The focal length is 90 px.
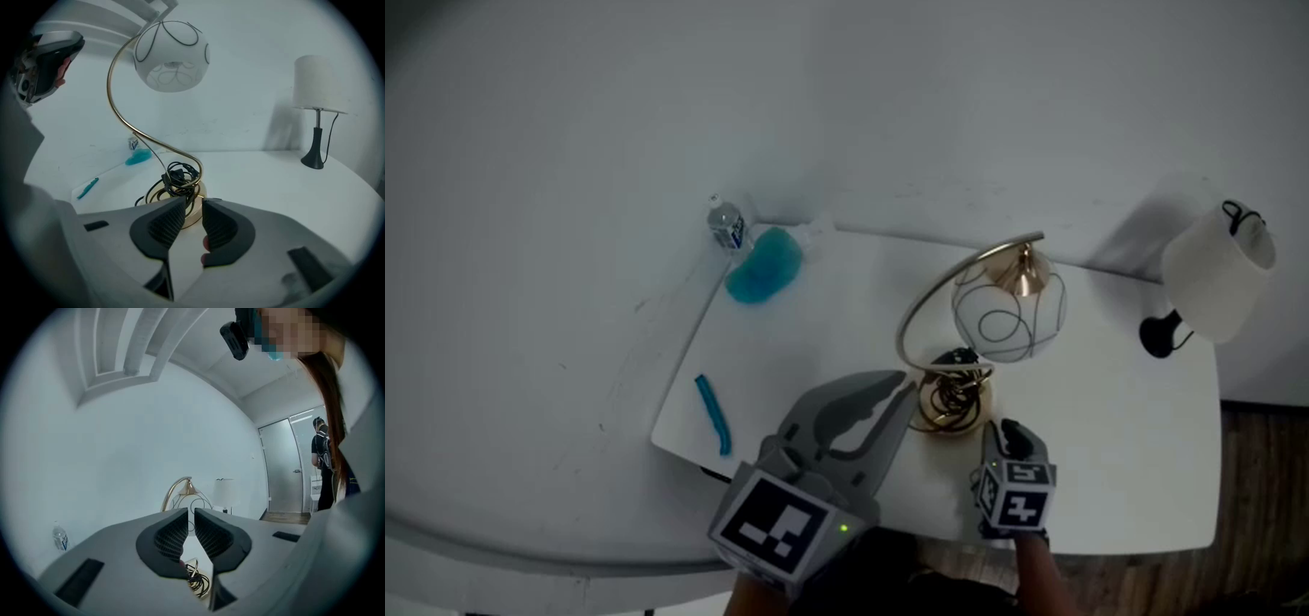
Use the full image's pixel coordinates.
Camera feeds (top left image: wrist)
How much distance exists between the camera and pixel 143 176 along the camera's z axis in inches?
13.27

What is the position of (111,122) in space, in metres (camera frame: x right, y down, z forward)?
(-0.531, -0.196, 0.452)

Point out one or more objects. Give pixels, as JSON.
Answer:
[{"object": "lamp", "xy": [171, 51]}]

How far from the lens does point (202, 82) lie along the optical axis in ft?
1.297

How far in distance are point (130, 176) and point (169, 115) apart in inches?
15.74

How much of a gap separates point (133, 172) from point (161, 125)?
344 mm

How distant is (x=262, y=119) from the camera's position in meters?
0.351

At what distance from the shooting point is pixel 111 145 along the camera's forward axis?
18.19 inches

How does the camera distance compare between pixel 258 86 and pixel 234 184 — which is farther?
pixel 258 86

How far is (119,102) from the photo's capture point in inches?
18.93

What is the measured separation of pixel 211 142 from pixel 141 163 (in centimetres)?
42.1

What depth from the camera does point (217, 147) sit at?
19.09 inches

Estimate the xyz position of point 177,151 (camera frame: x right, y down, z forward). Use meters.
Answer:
(-0.029, -0.002, 0.165)

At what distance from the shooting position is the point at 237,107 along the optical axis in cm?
37.9

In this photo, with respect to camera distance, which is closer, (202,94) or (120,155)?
(202,94)

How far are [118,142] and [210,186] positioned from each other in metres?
0.628

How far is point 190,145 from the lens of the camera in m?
0.546
